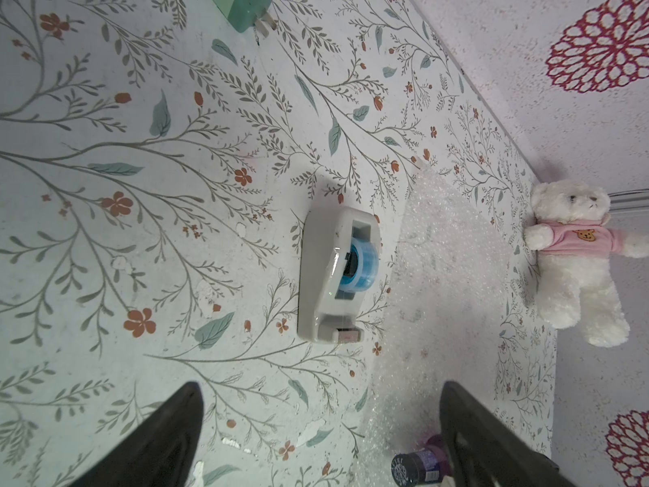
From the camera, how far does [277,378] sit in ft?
0.762

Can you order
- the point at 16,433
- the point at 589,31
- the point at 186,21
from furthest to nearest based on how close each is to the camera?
the point at 589,31 → the point at 186,21 → the point at 16,433

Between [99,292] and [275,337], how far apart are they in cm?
12.5

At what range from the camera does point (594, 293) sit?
0.545m

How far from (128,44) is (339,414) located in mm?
329

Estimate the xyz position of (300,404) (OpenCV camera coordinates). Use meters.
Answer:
(-0.022, 0.134, 0.244)

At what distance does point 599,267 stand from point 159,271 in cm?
73.9

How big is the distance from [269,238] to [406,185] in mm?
192

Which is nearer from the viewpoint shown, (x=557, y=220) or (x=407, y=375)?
(x=407, y=375)

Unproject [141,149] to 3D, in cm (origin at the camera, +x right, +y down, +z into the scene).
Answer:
(-12.3, -5.9, 18.3)

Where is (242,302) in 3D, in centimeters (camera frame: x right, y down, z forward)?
(-6.5, 4.4, 21.8)

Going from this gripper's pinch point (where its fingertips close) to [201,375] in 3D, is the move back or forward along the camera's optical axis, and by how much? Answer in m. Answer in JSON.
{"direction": "forward", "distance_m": 0.104}

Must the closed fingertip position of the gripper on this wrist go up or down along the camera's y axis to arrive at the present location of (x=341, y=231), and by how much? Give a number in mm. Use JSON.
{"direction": "up", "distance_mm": 59}

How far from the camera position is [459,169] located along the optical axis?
1.333 feet

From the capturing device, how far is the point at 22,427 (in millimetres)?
148

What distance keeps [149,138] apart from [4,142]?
6.8cm

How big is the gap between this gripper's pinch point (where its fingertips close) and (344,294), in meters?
0.150

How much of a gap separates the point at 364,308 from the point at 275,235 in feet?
0.404

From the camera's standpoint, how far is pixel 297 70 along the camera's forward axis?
0.253m

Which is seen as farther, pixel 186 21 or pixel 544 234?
pixel 544 234

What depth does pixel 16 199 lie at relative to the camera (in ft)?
0.492

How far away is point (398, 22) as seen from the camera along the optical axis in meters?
0.338

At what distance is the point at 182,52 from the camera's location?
19.9 cm

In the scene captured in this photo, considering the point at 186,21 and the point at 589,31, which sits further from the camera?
the point at 589,31

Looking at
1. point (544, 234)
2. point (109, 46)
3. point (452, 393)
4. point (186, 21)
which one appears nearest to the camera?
point (452, 393)

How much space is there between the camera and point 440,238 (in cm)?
37.0

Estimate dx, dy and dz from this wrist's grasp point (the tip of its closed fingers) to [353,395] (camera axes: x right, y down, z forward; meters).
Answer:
(0.028, 0.094, 0.181)
